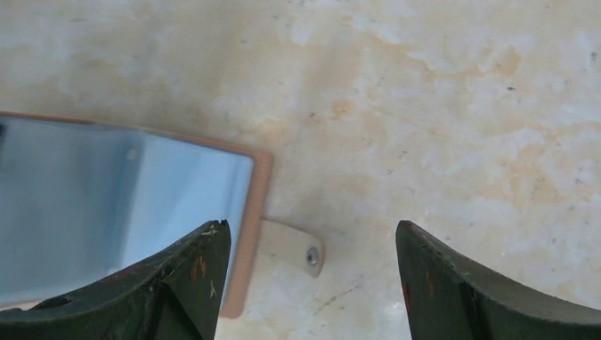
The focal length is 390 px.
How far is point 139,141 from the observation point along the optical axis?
22.1 cm

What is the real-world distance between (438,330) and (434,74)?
0.187 metres

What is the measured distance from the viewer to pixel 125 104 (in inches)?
9.75

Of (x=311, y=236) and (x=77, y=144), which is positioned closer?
(x=77, y=144)

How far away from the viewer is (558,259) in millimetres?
233

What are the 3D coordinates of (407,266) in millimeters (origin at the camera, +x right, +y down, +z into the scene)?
(36, 33, 128)

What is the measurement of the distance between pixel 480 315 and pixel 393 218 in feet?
0.554

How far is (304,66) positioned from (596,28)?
19.4 cm

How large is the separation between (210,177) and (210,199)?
1.3 centimetres

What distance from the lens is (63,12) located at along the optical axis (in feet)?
0.829

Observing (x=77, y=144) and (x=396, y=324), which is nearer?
(x=77, y=144)

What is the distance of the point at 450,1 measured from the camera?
0.246 metres

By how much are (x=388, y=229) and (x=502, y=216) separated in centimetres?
7.3

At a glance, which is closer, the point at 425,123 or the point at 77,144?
the point at 77,144

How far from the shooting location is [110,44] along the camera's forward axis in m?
0.250

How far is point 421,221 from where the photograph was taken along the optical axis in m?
0.237

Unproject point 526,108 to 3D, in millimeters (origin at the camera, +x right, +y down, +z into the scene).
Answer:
(146, -40, 240)

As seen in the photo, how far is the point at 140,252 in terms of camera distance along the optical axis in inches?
8.99

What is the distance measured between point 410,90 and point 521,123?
0.243 feet

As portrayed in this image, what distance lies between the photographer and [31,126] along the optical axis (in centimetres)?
17.9

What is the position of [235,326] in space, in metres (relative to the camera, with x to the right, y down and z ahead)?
(-0.040, 0.096, 0.237)
